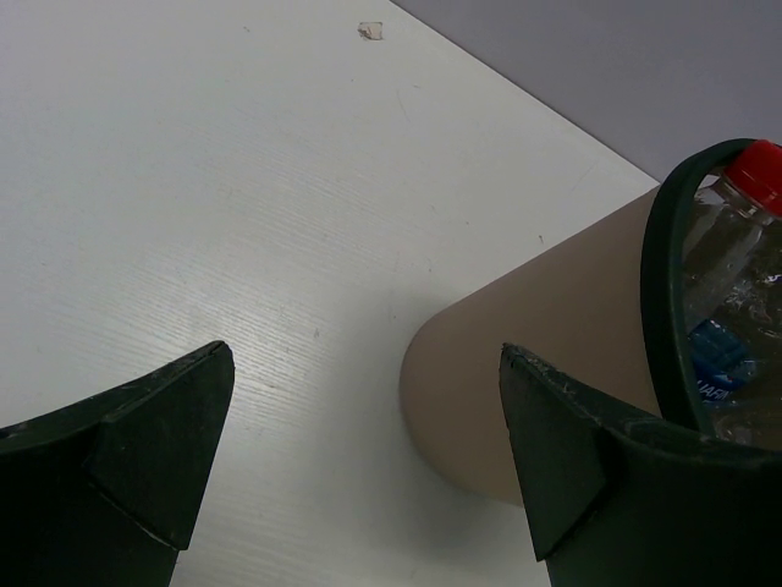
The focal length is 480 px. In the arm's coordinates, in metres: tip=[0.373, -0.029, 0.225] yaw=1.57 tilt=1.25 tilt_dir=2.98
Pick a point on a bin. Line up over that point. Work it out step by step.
Bin: pixel (538, 367)
Spot straight below the gripper: (241, 410)
Gap right in the image ≈ 0.026 m
Gap up in the image ≈ -0.011 m, ignoring height (the point only appears above the landing spot because of the viewpoint)
Image right, in the arm's axes = (cos(yaw), sin(yaw)) = (cos(1.57), sin(1.57)) = (0.001, 1.000)
Image up, in the arm's axes = (-sin(yaw), cos(yaw)) = (-1.000, 0.001)
Move = gap right * image right + gap up * image up = 0.026 * (0.001, 1.000) + (-0.011) * (-1.000, 0.001) = (0.011, 0.026) m
Goal = tip + move = (0.373, -0.029) + (0.011, 0.026) = (0.384, -0.003) m
Distance to move = sqrt(0.011^2 + 0.026^2) = 0.028 m
Already lined up (within 0.02 m)? 0.028 >= 0.02, so no
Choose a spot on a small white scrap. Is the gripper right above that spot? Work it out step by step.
Small white scrap: pixel (369, 29)
Spot straight below the gripper: (241, 410)
Gap right in the image ≈ 0.082 m
Gap up in the image ≈ 0.363 m
Image right, in the arm's axes = (cos(yaw), sin(yaw)) = (cos(1.57), sin(1.57)) = (0.001, 1.000)
Image up, in the arm's axes = (-sin(yaw), cos(yaw)) = (-1.000, 0.001)
Move = gap right * image right + gap up * image up = 0.082 * (0.001, 1.000) + 0.363 * (-1.000, 0.001) = (-0.363, 0.082) m
Goal = tip + move = (0.373, -0.029) + (-0.363, 0.082) = (0.010, 0.053) m
Distance to move = sqrt((-0.363)^2 + 0.082^2) = 0.372 m
Lined up (within 0.02 m)? 0.372 >= 0.02, so no
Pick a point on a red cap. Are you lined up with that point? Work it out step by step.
Red cap: pixel (758, 170)
Spot straight below the gripper: (241, 410)
Gap right in the image ≈ 0.161 m
Gap up in the image ≈ 0.086 m
Image right, in the arm's axes = (cos(yaw), sin(yaw)) = (cos(1.57), sin(1.57)) = (0.001, 1.000)
Image up, in the arm's axes = (-sin(yaw), cos(yaw)) = (-1.000, 0.001)
Move = gap right * image right + gap up * image up = 0.161 * (0.001, 1.000) + 0.086 * (-1.000, 0.001) = (-0.086, 0.161) m
Goal = tip + move = (0.373, -0.029) + (-0.086, 0.161) = (0.287, 0.132) m
Distance to move = sqrt((-0.086)^2 + 0.161^2) = 0.183 m
Lined up (within 0.02 m)? 0.183 >= 0.02, so no
